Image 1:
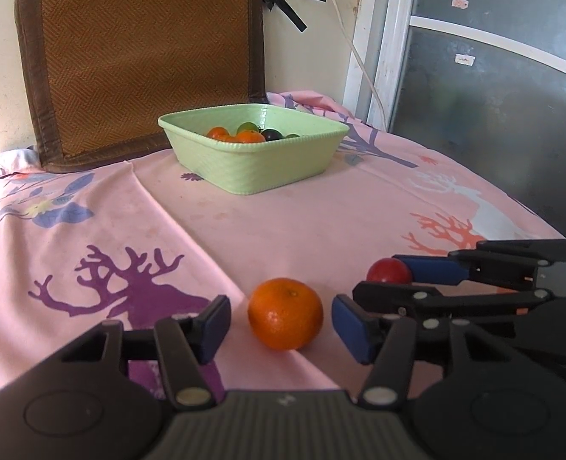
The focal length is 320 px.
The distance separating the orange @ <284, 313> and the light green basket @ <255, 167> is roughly 0.16 metres.
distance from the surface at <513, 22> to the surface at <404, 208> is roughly 0.44 metres
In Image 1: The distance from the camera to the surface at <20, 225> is 0.21 metres.
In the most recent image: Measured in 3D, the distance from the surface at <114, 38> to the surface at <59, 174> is 0.20 metres.
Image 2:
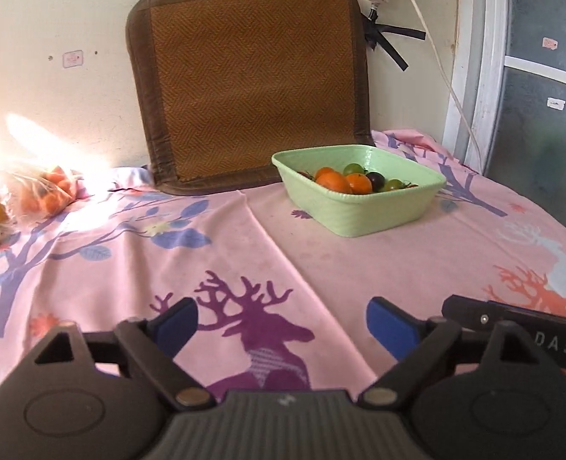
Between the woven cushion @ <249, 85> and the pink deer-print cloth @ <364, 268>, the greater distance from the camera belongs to the woven cushion.
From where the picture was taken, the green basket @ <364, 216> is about 0.30 metres away.
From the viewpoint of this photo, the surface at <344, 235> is 0.32 metres away.
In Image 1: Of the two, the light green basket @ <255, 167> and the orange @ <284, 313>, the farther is the light green basket.
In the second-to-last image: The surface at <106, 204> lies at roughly 0.25 metres from the camera.
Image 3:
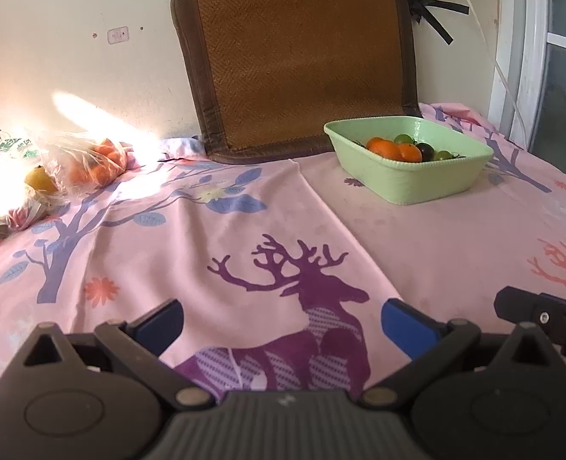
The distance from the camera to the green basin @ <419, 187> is 0.29 metres.
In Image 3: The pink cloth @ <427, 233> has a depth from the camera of 0.27 metres.
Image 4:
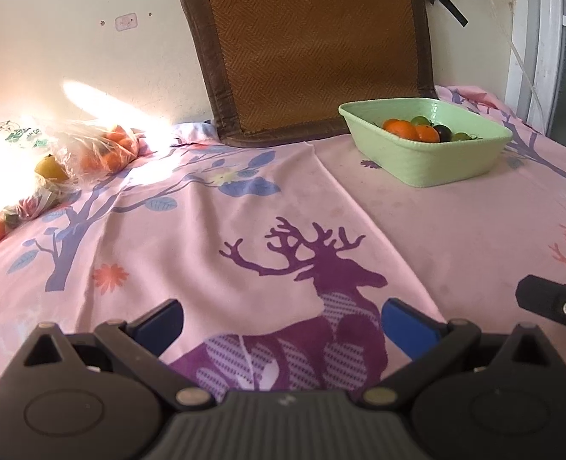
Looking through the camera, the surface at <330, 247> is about 0.23 metres away.
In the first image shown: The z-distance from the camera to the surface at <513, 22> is 0.35 metres.
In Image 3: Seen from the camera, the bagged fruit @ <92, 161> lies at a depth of 0.39 metres.
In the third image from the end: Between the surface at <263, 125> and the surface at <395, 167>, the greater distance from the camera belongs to the surface at <263, 125>.
